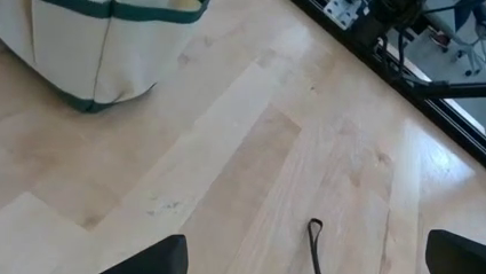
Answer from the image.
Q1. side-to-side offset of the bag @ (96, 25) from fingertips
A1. 4.5 inches left.

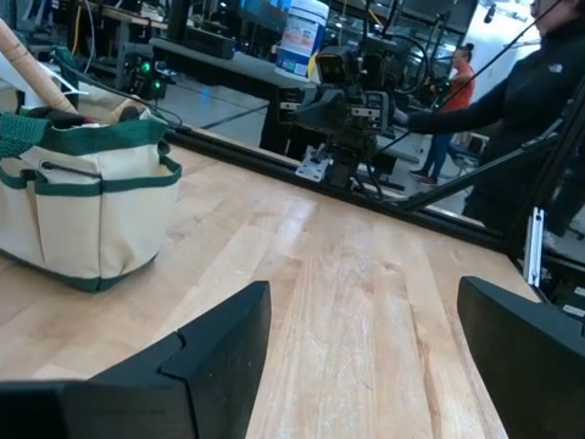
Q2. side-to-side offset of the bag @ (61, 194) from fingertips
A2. 7.8 inches left.

